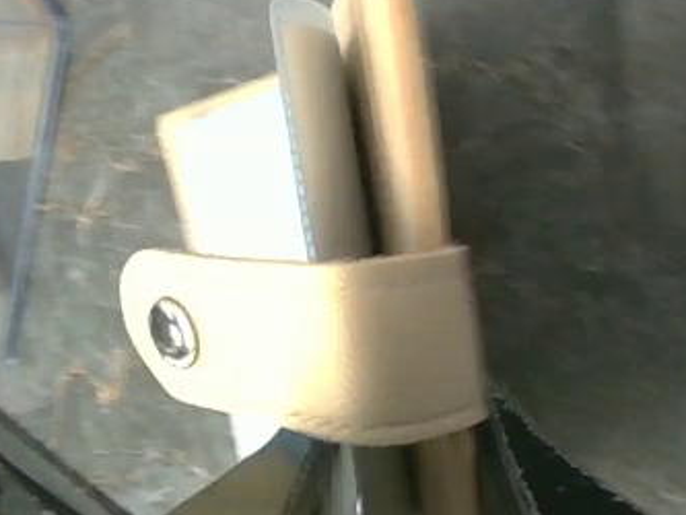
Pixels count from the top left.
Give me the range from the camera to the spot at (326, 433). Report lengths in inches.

Close to 4.3 in.

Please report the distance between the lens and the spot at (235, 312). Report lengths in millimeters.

109 mm or so.

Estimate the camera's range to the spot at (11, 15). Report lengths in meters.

Looks like 0.305 m.

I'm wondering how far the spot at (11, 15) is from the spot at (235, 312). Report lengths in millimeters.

Estimated: 235 mm.

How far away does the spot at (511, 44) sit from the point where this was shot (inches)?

Approximately 6.1 in.

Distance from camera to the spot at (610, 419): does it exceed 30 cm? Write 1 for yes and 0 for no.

0

